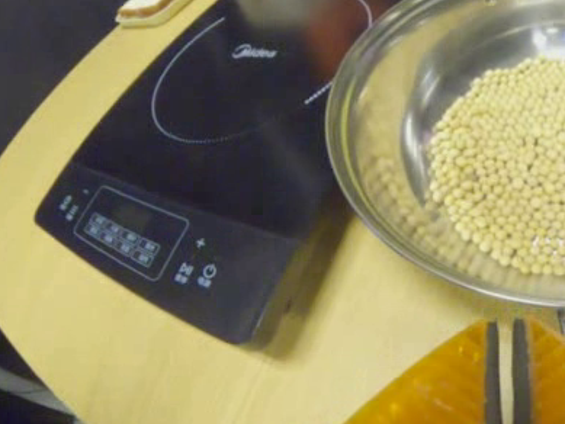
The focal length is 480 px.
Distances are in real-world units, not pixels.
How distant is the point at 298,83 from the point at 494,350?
0.259m

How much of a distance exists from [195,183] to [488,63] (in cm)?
22.9

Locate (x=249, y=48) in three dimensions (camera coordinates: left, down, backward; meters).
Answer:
(0.037, -0.151, -0.380)

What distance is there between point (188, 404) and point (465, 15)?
36.1 cm

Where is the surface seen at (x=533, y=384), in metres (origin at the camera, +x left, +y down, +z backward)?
(-0.058, 0.053, -0.100)

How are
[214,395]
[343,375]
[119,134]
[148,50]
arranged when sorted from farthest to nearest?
[148,50]
[119,134]
[214,395]
[343,375]

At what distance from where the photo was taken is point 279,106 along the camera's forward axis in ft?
1.048

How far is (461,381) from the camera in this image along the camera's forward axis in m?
0.110

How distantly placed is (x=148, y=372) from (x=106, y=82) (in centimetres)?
42.6

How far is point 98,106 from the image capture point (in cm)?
54.6

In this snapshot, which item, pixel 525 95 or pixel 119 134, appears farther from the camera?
pixel 119 134

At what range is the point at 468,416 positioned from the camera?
9.4 cm

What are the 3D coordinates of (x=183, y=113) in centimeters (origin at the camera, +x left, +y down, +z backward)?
(8.2, -8.1, -36.0)

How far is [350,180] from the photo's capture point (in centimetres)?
23.8

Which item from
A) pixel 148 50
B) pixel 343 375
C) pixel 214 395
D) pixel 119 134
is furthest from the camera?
pixel 148 50

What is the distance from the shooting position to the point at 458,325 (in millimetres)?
236

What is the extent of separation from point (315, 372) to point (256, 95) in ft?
0.707

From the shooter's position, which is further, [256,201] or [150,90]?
[150,90]

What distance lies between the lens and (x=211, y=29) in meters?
0.429

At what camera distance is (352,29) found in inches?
13.41

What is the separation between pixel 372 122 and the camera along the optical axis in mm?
276

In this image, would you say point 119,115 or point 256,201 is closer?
point 256,201

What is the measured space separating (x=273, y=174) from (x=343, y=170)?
6.0 centimetres
